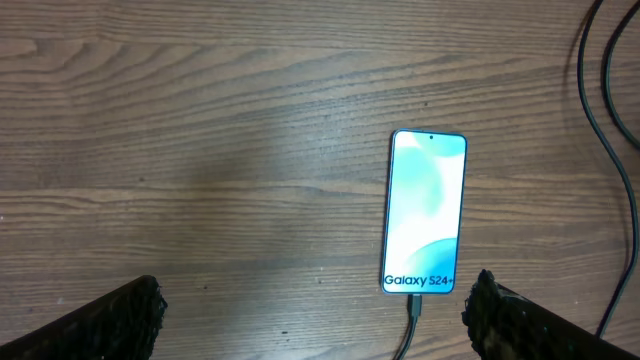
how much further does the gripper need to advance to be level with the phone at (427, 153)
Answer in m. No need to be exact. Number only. 0.22
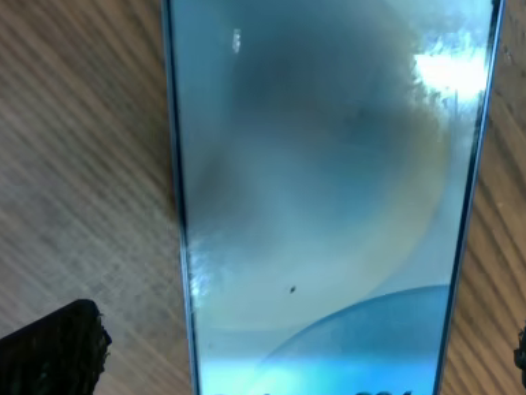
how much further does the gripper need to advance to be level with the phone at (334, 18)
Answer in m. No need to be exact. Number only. 0.03
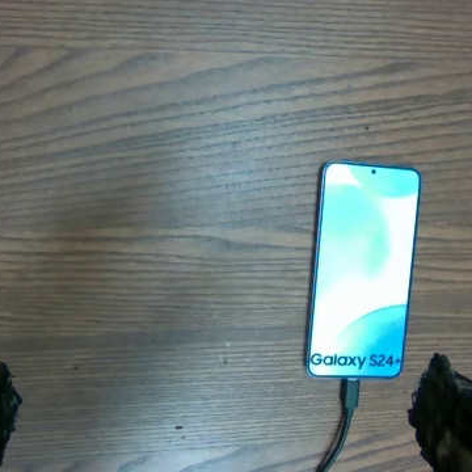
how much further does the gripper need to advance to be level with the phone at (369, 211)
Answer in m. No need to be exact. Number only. 0.21
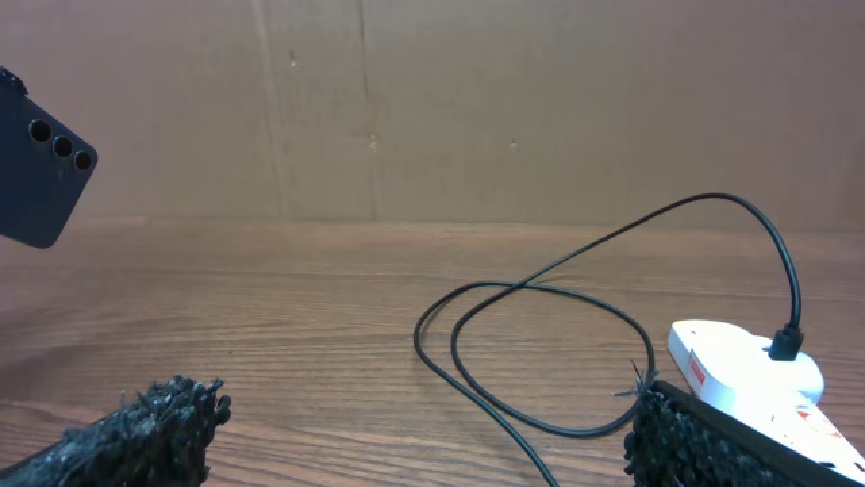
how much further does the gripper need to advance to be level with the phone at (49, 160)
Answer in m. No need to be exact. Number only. 0.19
